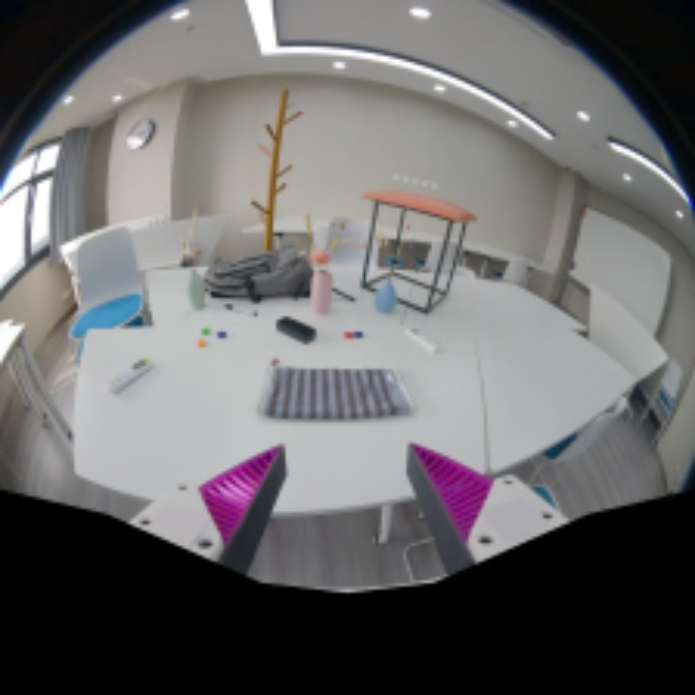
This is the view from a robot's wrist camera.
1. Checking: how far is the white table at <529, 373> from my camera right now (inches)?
33.2
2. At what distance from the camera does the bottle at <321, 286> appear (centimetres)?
93.8
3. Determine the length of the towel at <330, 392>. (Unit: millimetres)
349
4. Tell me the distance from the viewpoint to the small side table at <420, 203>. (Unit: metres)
0.885
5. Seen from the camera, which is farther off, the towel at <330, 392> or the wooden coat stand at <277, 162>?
wooden coat stand
